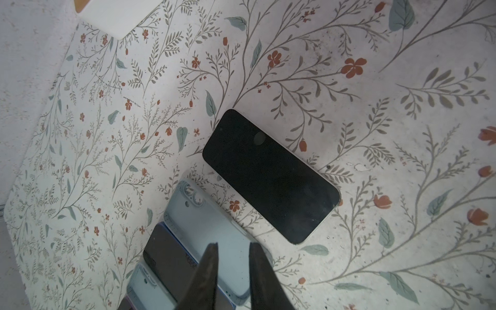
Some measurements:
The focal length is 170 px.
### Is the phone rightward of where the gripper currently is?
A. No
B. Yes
B

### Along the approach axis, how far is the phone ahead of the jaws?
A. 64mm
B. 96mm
B

